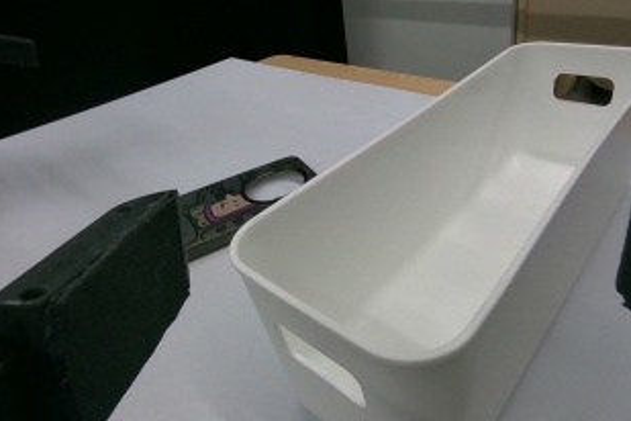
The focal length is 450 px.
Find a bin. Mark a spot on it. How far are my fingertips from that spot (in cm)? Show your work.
Where the fingertips would meet: at (395, 201), depth ~ 11.2 cm
Bin: at (460, 238), depth ~ 29.1 cm
Ahead = object depth - fingertip depth = 29.1 - 11.2 = 17.9 cm
Right of the fingertips ~ 5.7 cm
Down from the fingertips ~ 3.5 cm
Distance = sqrt(ahead**2 + right**2 + down**2) = sqrt(17.9**2 + 5.7**2 + 3.5**2) = 19.1 cm
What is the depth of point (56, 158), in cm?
49.5
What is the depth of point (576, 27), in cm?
136.7
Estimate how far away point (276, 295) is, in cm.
14.3
